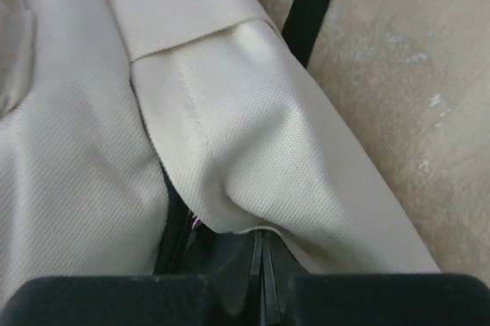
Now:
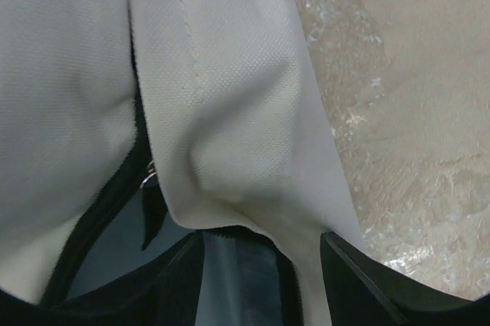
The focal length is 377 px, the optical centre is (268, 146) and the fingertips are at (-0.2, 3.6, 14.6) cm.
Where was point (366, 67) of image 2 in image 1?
[420, 89]
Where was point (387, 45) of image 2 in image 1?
[435, 57]
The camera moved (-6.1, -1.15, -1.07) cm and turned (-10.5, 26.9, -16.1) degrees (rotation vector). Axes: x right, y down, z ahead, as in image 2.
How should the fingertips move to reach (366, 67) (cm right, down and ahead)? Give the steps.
Match in image 1: (420, 89)
Lens distortion: small
Without the rotation = (420, 89) rotated by (10.5, -26.9, 16.1) degrees = (258, 42)
Disparity in x = 258 - 366 = -108 px
Pixels from centre = 258 - 268 = -10 px
Depth = (focal length * move right - pixels from centre * move ahead) / disparity = (377 * (-6.1) - (-10) * (-1.07)) / (-108) = (-2299.7 - 10.7) / (-108) = -2310.4 / (-108) = 21.4 cm
Right of the camera = (x - centre x) * depth / focal length = (366 - 268) * 21.4 / 377 = 5.6 cm
Down from the camera = (y - centre y) * depth / focal length = (67 - 146) * 21.4 / 377 = -4.5 cm
Offset = (right, down, depth) - fingertips = (5.6, -4.5, 21.4) - (-0.2, 3.6, 14.6) = (5.8, -8.1, 6.8) cm
Would the fingertips close on that exact spot? no
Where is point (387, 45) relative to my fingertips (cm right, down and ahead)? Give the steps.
Match in image 1: (435, 57)
Lens distortion: small
Without the rotation = (435, 57) rotated by (10.5, -26.9, 16.1) degrees = (279, 17)
Disparity in x = 279 - 387 = -108 px
Pixels from centre = 279 - 268 = 11 px
Depth = (focal length * move right - pixels from centre * move ahead) / disparity = (377 * (-6.1) - 11 * (-1.07)) / (-108) = (-2299.7 - (-11.77)) / (-108) = -2287.93 / (-108) = 21.2 cm
Right of the camera = (x - centre x) * depth / focal length = (387 - 268) * 21.2 / 377 = 6.7 cm
Down from the camera = (y - centre y) * depth / focal length = (45 - 146) * 21.2 / 377 = -5.7 cm
Offset = (right, down, depth) - fingertips = (6.7, -5.7, 21.2) - (-0.2, 3.6, 14.6) = (6.9, -9.3, 6.6) cm
Would the fingertips close on that exact spot? no
